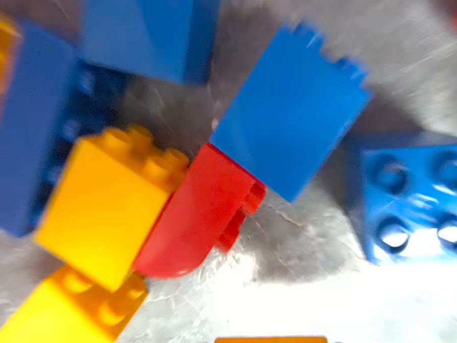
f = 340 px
(1) If each object's y is its pixel distance from the top edge of the image, which is nearer zero, the yellow brick near (121, 176) or the blue brick near (302, 98)?
Solution: the blue brick
(2) If I nudge the blue brick near (302, 98) away from the yellow brick near (121, 176), which way does it travel in the photo, left or right?
Solution: right
(3) If you rotated this photo by 180 degrees, would the yellow brick near (121, 176) be the lower of the two, compared with the blue brick near (302, 98)?
Solution: no
(4) Which way should I slide the picture under the crop box to centre the blue brick near (302, 98), right or left?
Solution: left
